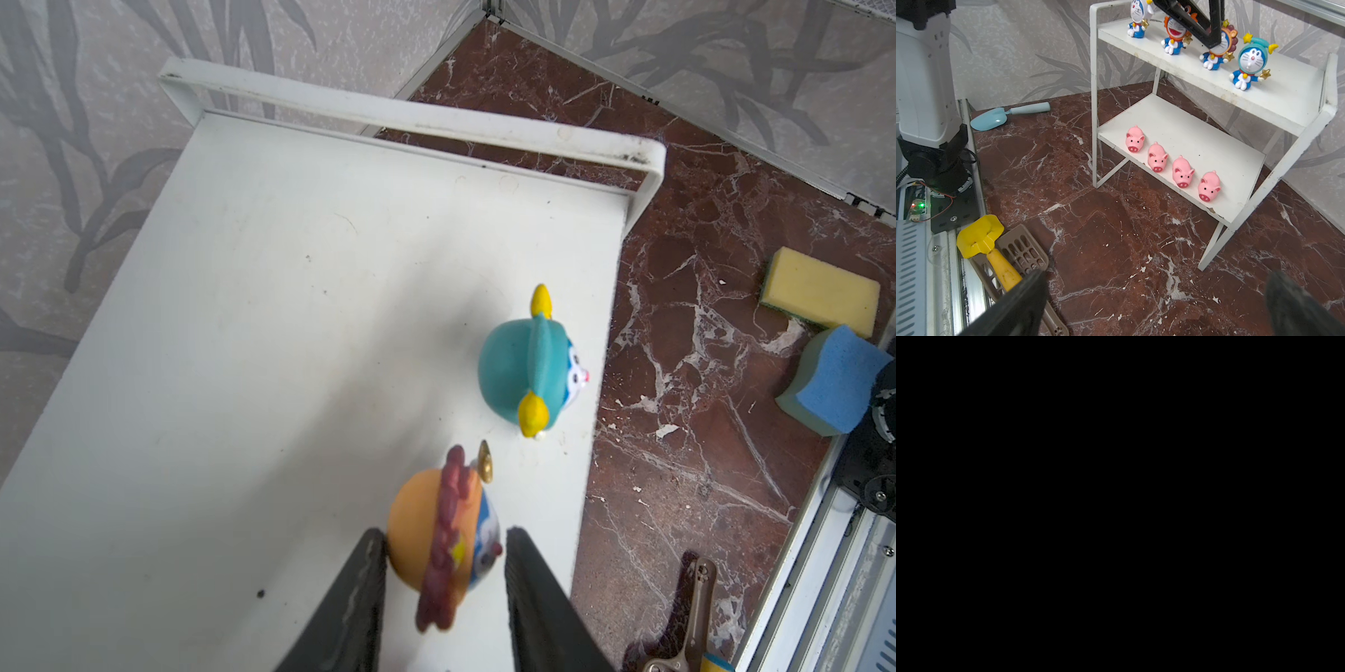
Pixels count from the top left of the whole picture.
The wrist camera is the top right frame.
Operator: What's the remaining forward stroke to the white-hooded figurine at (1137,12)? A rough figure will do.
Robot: 26 centimetres
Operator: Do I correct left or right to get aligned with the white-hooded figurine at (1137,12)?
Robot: left
